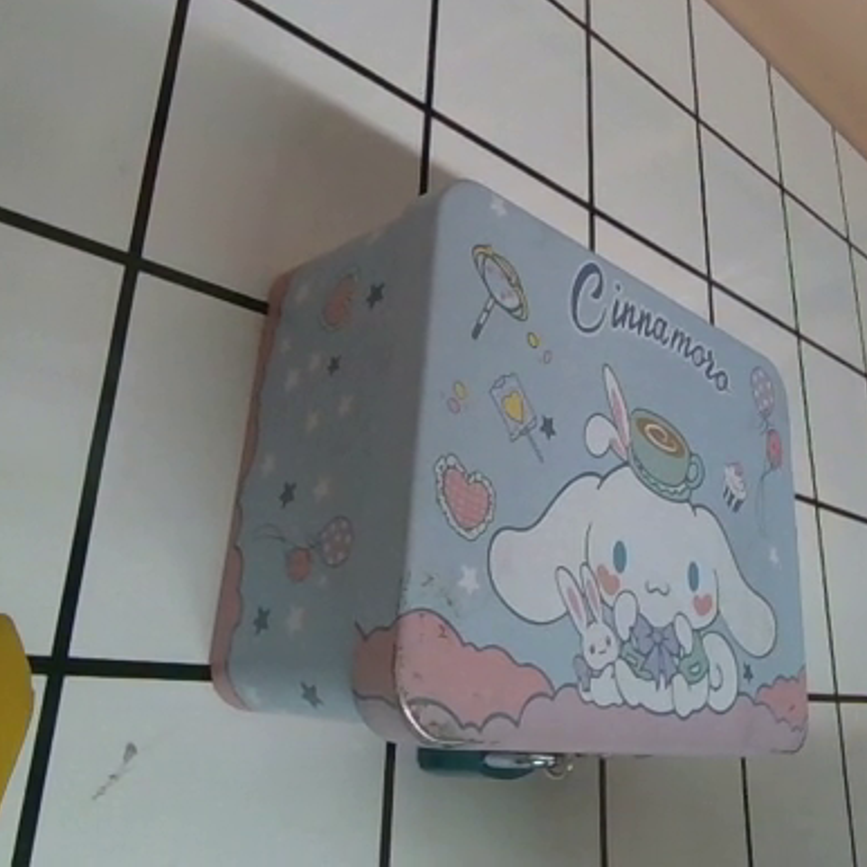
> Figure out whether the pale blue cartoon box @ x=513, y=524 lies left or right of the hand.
Right.
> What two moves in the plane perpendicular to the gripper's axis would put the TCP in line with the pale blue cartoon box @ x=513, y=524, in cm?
Right: 1.2 cm; down: 5.7 cm.
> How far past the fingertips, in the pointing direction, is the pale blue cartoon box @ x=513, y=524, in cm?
9.4 cm.
